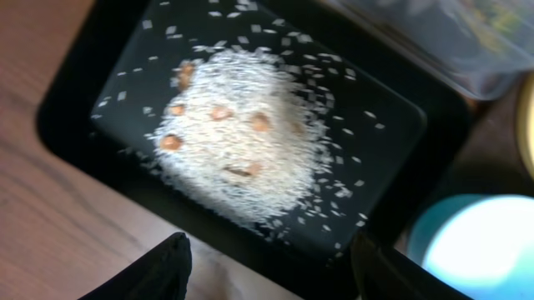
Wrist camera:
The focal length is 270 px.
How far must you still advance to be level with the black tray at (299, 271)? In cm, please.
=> 9.5 cm
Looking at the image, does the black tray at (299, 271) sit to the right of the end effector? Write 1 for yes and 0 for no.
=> 1
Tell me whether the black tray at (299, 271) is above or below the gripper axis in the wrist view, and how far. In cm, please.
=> 12.6 cm down
